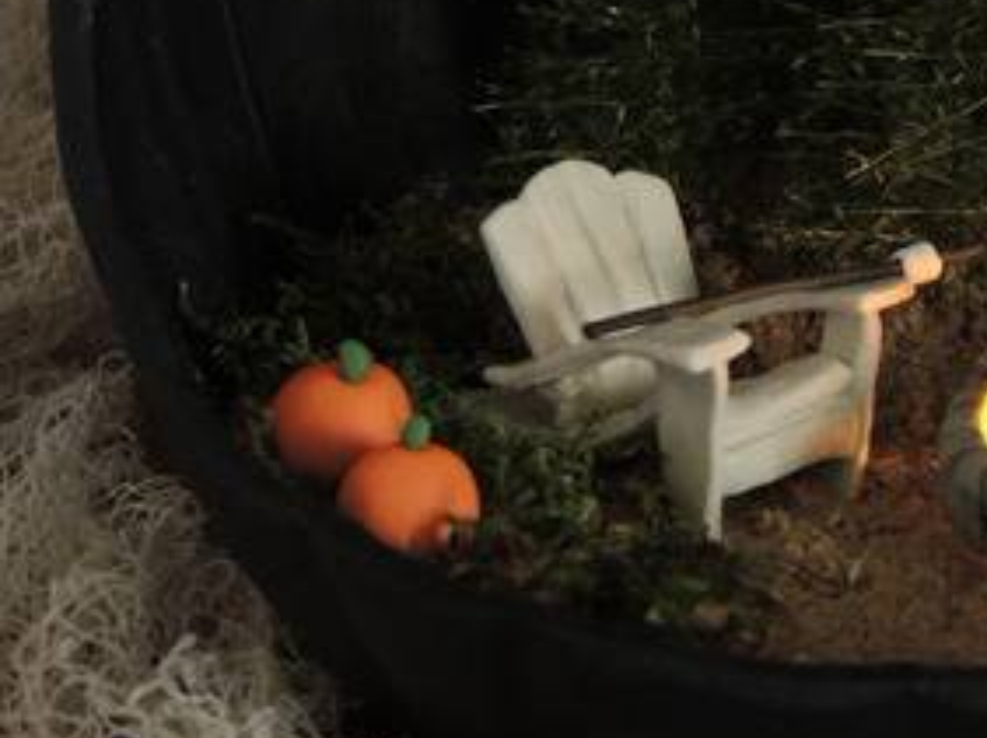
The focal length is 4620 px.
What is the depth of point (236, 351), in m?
0.740
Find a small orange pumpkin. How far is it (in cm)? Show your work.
Location: (337, 414)
Edge pixels: (281, 452), (393, 372)
Size in the image = sqrt((393 - 281)**2 + (452 - 372)**2) = 138 px
Physical size ~ 2.1 cm
Distance = focal length * physical size / size in the image = 4620 * 2.1 / 138 = 70.3 cm
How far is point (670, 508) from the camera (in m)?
0.717
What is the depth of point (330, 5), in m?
0.794
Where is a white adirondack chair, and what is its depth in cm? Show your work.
Location: (680, 348)
Edge pixels: (484, 232), (866, 431)
Size in the image = sqrt((866 - 484)**2 + (431 - 232)**2) = 431 px
Physical size ~ 6.8 cm
Distance = focal length * physical size / size in the image = 4620 * 6.8 / 431 = 72.9 cm
